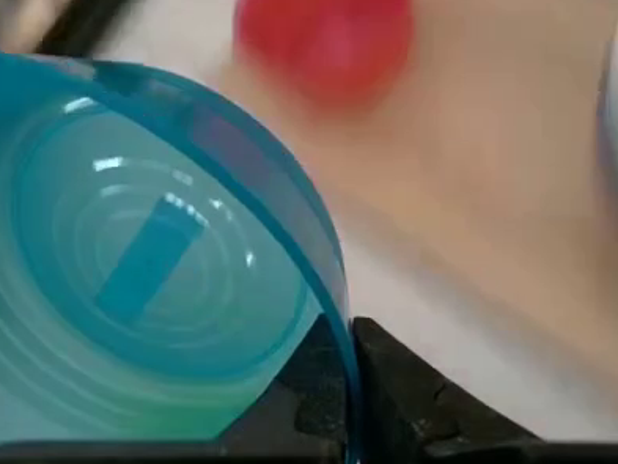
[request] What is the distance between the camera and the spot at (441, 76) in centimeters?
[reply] Roughly 32.1 cm.
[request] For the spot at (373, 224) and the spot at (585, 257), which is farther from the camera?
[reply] The spot at (373, 224).
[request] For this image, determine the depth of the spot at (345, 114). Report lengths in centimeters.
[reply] Roughly 34.2 cm.
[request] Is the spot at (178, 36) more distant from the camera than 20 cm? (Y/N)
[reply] Y.
